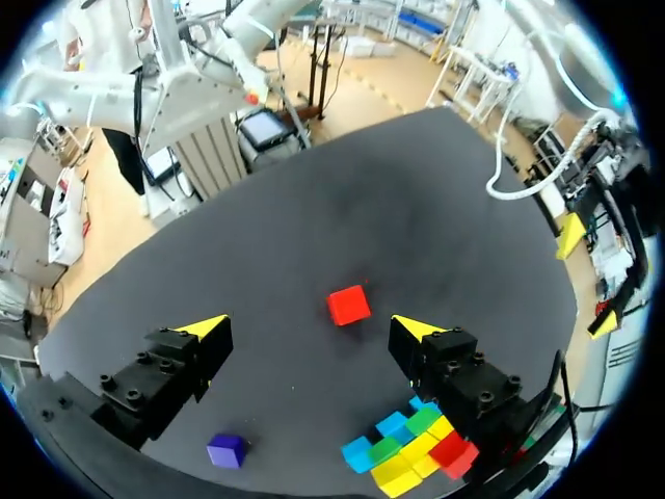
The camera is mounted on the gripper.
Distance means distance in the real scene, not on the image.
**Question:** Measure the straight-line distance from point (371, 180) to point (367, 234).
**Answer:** Approximately 0.08m

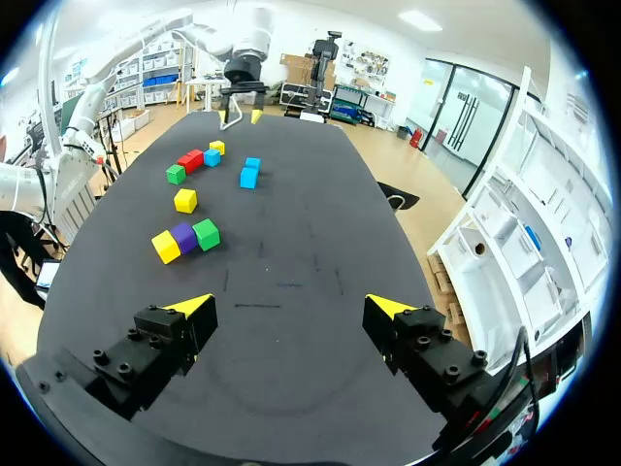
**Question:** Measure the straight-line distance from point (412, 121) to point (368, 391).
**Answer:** Approximately 5.46m

